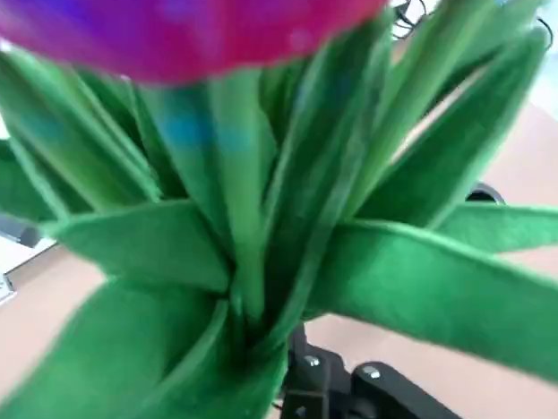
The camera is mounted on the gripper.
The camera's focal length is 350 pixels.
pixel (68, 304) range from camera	62.3 cm
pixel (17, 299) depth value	62.0 cm
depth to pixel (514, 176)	74.7 cm
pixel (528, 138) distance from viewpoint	78.2 cm
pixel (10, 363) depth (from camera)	58.6 cm
